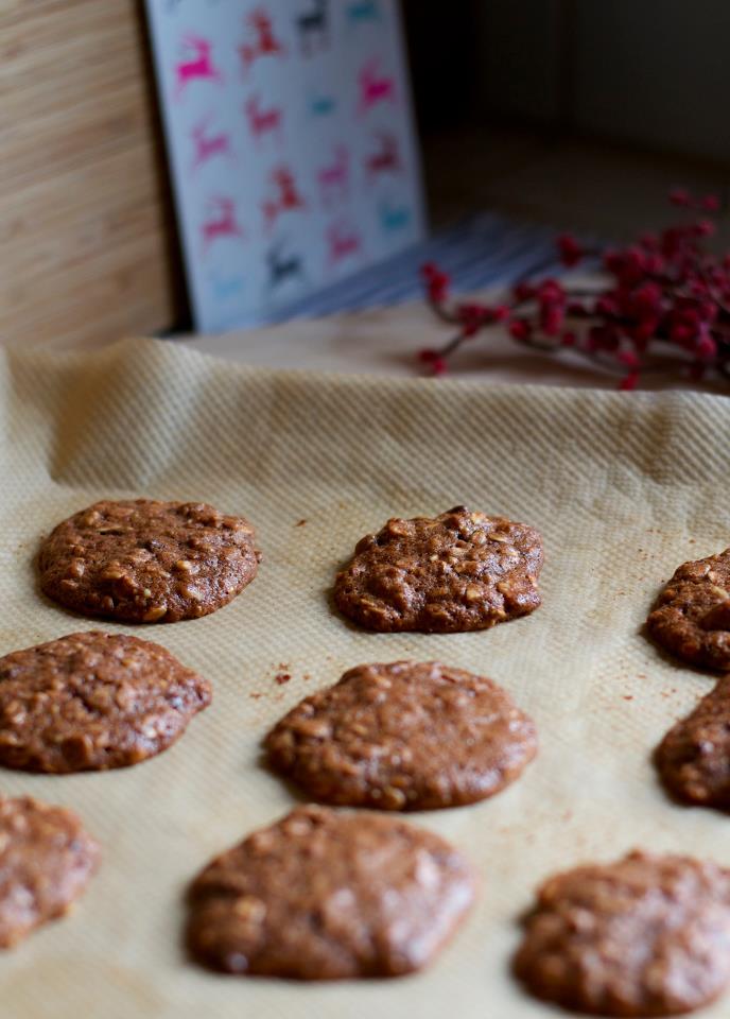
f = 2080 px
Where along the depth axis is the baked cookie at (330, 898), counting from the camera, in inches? Depth: 20.8 in.
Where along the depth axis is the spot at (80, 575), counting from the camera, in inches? Depth: 24.6 in.
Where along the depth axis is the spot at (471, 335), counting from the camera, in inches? Depth: 30.0 in.
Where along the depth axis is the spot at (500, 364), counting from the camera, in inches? Depth: 29.6 in.
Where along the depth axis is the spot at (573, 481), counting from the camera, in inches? Depth: 25.8 in.
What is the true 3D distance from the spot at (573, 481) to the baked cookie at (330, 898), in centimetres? Around 18.3 cm, point to point.
